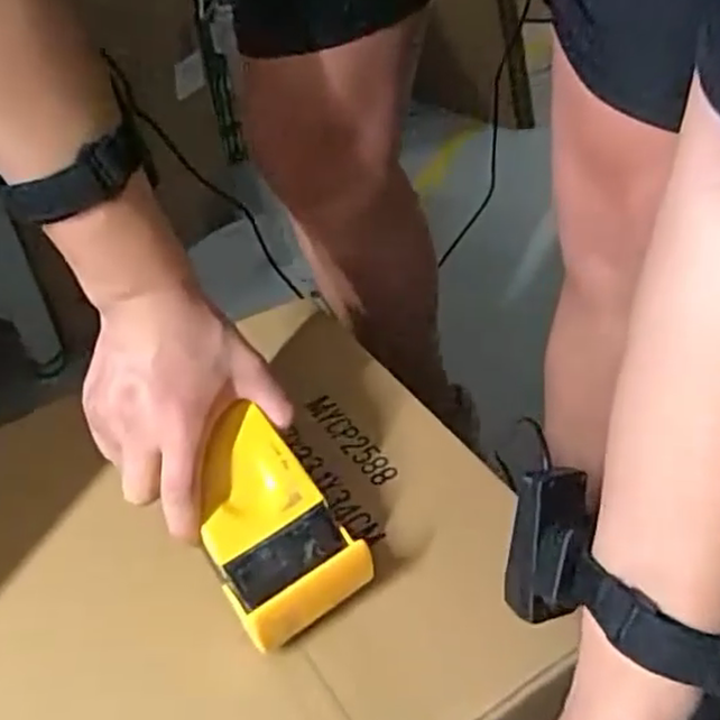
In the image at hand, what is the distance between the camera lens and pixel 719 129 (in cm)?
26.1

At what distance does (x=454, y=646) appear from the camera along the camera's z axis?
41.5cm

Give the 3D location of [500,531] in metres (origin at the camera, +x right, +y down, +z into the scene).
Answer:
(0.088, 0.107, 0.466)

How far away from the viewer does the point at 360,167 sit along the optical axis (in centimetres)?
57.1

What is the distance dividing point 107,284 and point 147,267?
0.023 metres

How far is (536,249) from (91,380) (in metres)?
0.585

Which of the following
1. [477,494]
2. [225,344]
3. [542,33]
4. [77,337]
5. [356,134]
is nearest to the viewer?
[225,344]

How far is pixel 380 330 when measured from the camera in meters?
0.715

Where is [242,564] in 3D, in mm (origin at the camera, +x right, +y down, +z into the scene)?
(-63, 110, 402)

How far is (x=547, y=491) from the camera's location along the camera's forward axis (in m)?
0.342

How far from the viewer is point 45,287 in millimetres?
1076

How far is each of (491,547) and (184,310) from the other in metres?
0.233

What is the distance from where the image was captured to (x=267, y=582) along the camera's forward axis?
404mm

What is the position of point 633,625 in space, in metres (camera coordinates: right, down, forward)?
(0.109, 0.106, 0.297)

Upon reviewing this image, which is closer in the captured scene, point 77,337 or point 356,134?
point 356,134

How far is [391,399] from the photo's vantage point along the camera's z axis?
557 mm

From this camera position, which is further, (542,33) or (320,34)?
(542,33)

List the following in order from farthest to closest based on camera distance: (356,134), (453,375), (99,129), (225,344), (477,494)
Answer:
(453,375)
(356,134)
(477,494)
(225,344)
(99,129)

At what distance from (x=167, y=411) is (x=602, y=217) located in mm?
281

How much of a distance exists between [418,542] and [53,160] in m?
0.298

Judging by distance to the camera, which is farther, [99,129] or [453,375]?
[453,375]

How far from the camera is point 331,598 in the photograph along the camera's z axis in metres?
0.400

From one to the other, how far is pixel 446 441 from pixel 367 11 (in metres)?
0.319
